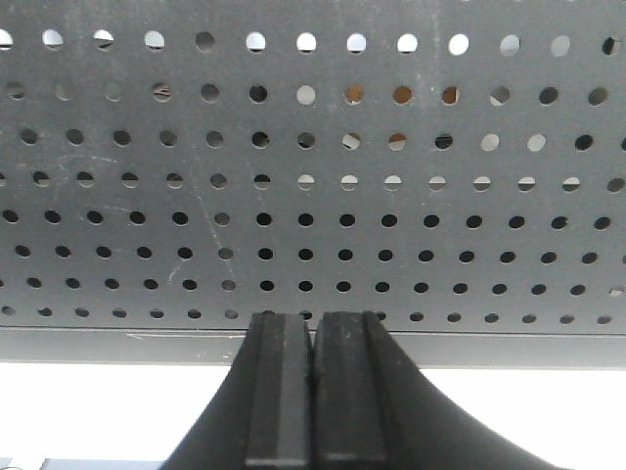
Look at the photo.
Camera-to-pegboard at pixel 313,195 range?
=> 18.2cm
Camera-to-point 231,171 range?
=> 17.7cm
Camera-to-point 186,45 range?
=> 15.7cm
Camera-to-point 149,180 range?
=> 18.0cm
Camera-to-point 207,250 range?
=> 19.5cm
Camera-to-point 562,87 range?
=> 16.1cm
From the camera, how far is point 179,454?
=> 6.5cm
